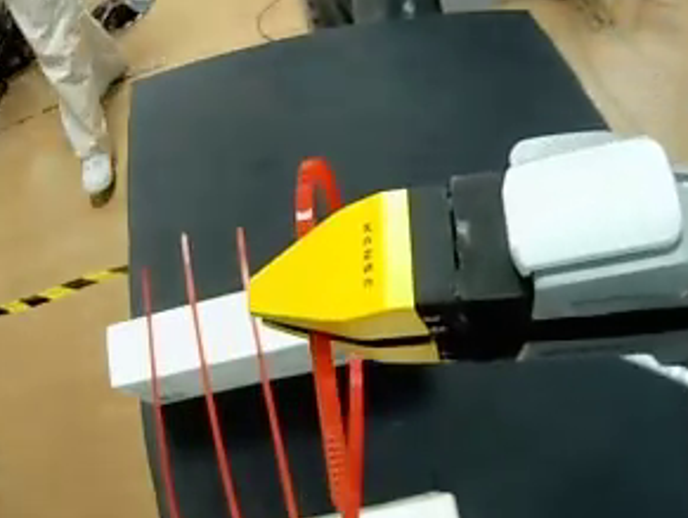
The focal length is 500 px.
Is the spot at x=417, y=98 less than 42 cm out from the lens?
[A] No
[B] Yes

A

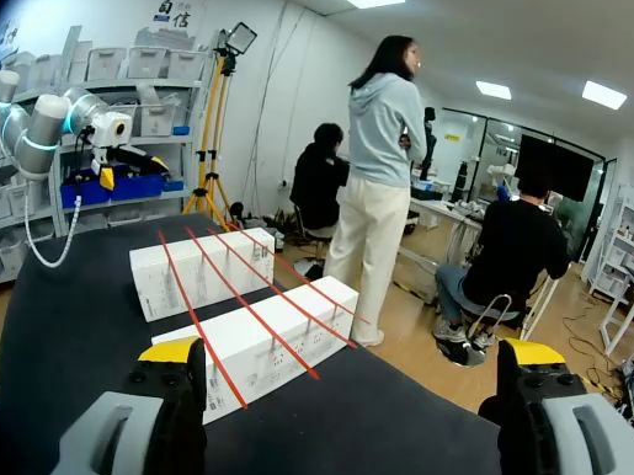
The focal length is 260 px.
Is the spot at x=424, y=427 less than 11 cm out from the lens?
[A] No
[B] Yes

A

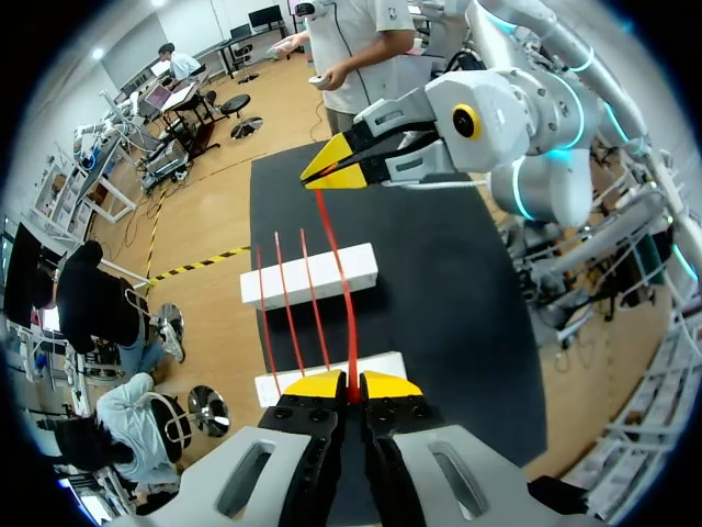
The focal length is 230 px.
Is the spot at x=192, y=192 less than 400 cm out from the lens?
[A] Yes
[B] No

A

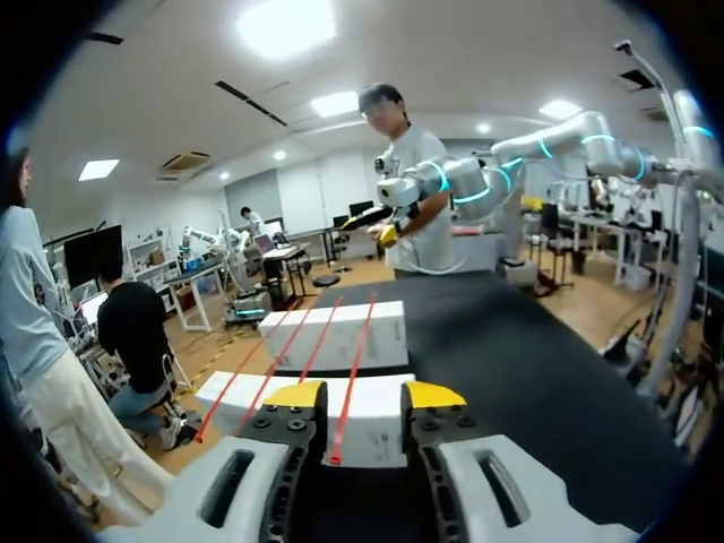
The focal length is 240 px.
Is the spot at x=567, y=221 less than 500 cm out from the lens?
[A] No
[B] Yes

B

